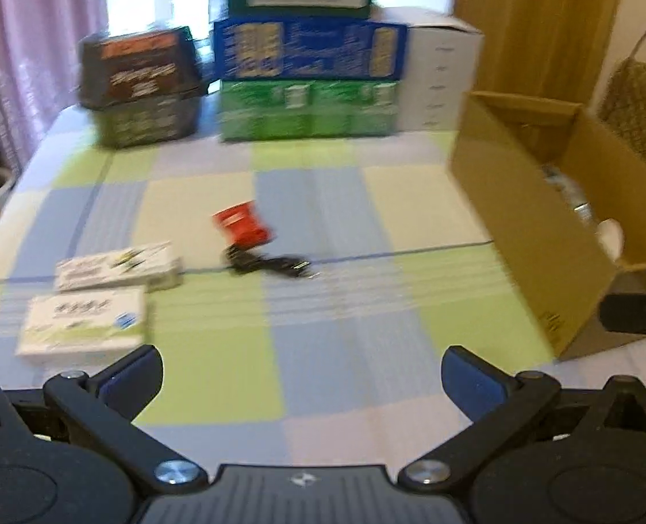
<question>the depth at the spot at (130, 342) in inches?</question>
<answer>13.1</answer>
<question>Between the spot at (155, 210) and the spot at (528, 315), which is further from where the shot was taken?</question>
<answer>spot at (155, 210)</answer>
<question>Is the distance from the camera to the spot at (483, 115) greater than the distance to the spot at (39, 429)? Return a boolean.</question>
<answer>true</answer>
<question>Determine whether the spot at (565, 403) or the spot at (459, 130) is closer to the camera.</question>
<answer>spot at (565, 403)</answer>
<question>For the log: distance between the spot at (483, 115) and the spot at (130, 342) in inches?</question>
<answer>18.1</answer>
